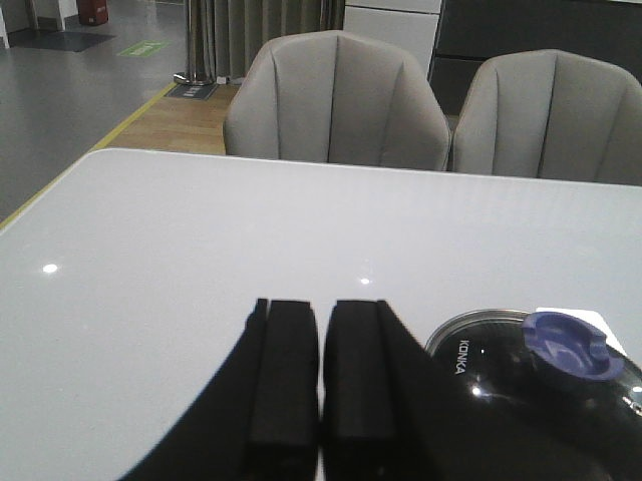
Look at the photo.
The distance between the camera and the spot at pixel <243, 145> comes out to 1035 millimeters.
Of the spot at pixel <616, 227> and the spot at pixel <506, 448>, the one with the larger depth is the spot at pixel <616, 227>.
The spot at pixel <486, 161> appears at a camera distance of 1126 millimeters.
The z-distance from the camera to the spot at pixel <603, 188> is 876 millimeters.
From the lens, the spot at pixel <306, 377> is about 86 millimeters away.
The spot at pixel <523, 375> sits 336 millimeters from the camera.
